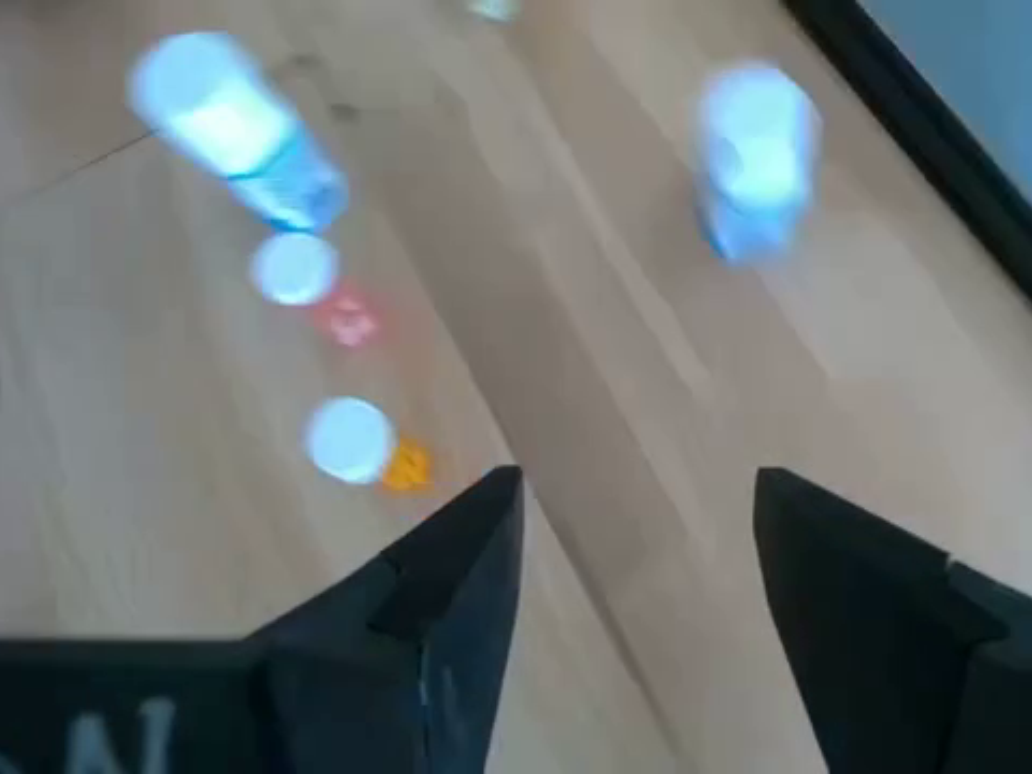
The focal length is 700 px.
If the photo were flipped upside down, which of the small white-capped bottle at pixel (201, 95) or the white cap at pixel (349, 437) would end up nearer the top edge?
the white cap
Which side should I shove the white cap at pixel (349, 437) from, right or left, so it slides out of the frame across the closer side edge?
right
After spinning the image half a turn, is the small white-capped bottle at pixel (201, 95) on the right-hand side?
yes
If the photo were flipped upside down, which of the small white-capped bottle at pixel (201, 95) or the white cap at pixel (349, 437) would end up nearer the top edge?
the white cap
